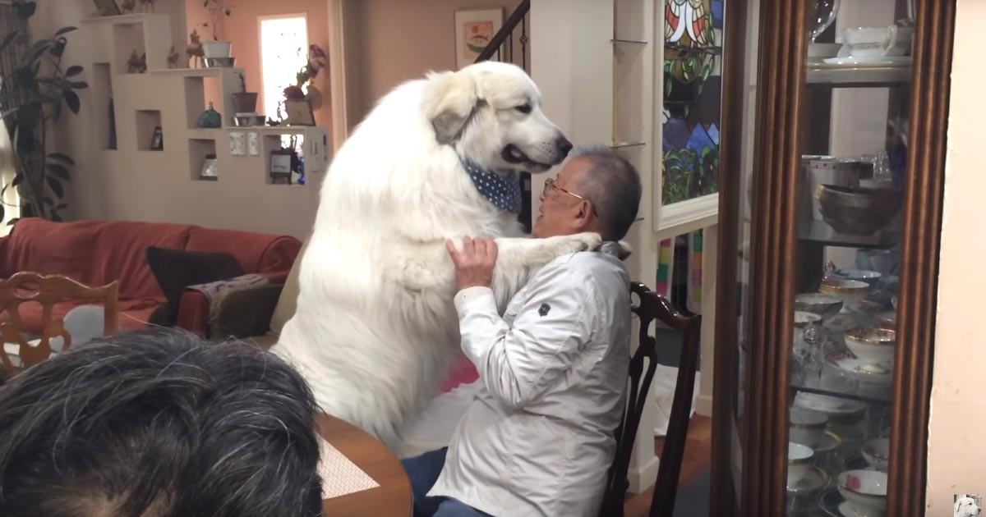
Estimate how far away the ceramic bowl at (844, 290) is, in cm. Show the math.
Endpoints: (819, 287), (867, 293)
Actual size ≈ 8.7 cm
Size in pixels = √((867 − 819)² + (293 − 287)²) = 48 px
Focal length ≈ 820 px
Distance = focal length × actual size / size in pixels = 820 × 8.7 / 48 = 148.6 cm
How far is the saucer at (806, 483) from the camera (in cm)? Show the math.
Endpoints: (791, 495), (822, 469)
Actual size ≈ 7.3 cm
Size in pixels = √((822 − 791)² + (495 − 469)²) = 40 px
Distance = focal length × actual size / size in pixels = 820 × 7.3 / 40 = 149.7 cm
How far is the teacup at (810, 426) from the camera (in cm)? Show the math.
Endpoints: (789, 417), (826, 427)
Actual size ≈ 6.9 cm
Size in pixels = √((826 − 789)² + (427 − 417)²) = 38 px
Distance = focal length × actual size / size in pixels = 820 × 6.9 / 38 = 148.9 cm
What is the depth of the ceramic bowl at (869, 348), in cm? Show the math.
Endpoints: (844, 341), (895, 341)
Actual size ≈ 8.6 cm
Size in pixels = 895 − 844 = 51 px
Distance = focal length × actual size / size in pixels = 820 × 8.6 / 51 = 138.3 cm
